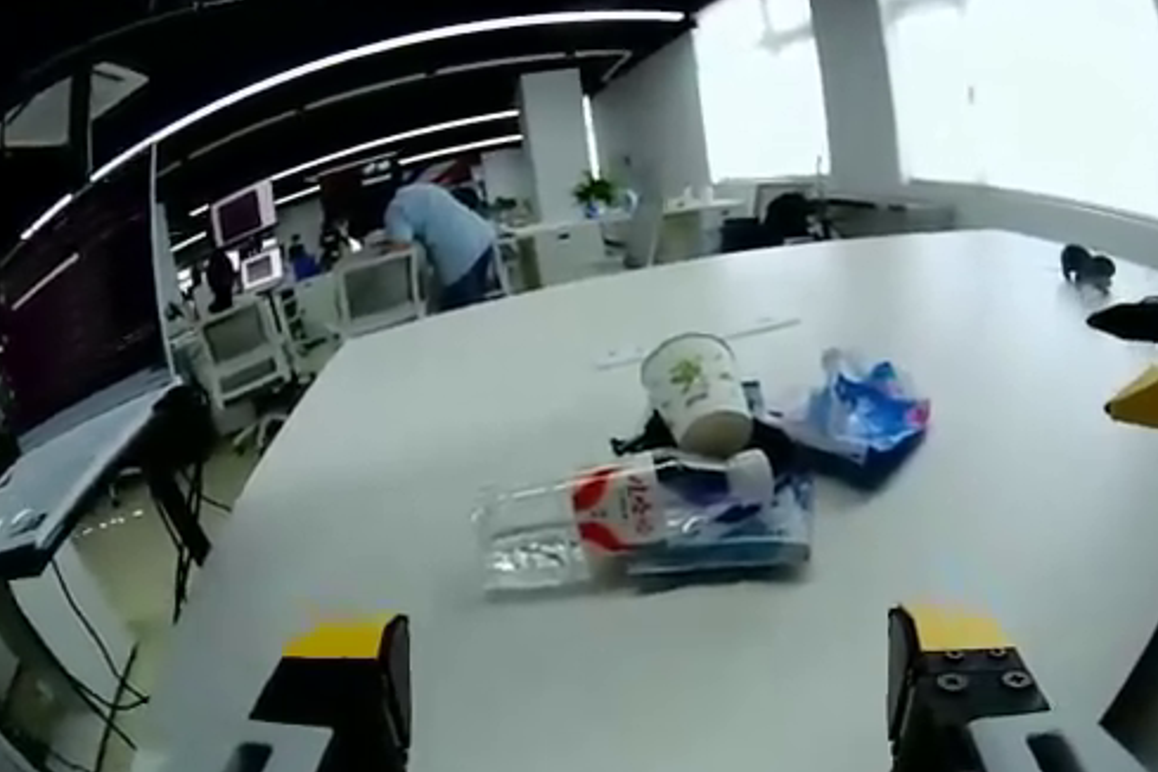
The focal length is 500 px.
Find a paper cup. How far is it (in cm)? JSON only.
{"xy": [699, 394], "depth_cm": 33.7}
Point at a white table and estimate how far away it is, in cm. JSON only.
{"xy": [538, 770], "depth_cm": 17.2}
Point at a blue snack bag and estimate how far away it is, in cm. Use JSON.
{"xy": [863, 413], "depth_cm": 36.7}
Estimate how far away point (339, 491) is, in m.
0.407
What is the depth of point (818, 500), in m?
0.320
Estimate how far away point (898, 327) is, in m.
0.607
